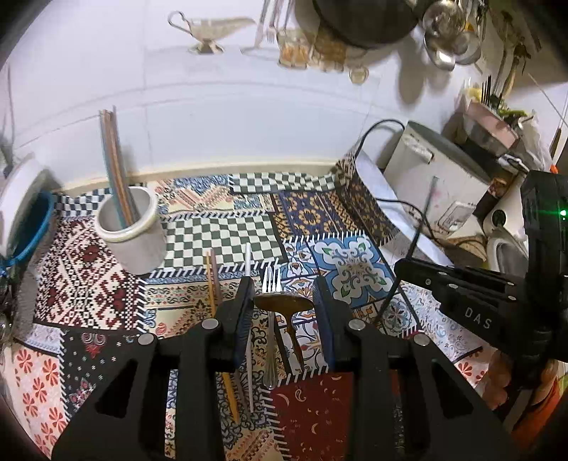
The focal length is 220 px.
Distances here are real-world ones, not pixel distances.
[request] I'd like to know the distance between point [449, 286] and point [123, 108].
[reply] 464 millimetres.
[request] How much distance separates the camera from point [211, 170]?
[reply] 394 millimetres.
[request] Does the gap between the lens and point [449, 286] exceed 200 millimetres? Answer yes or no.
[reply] No.
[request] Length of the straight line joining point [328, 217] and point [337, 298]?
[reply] 169 millimetres.
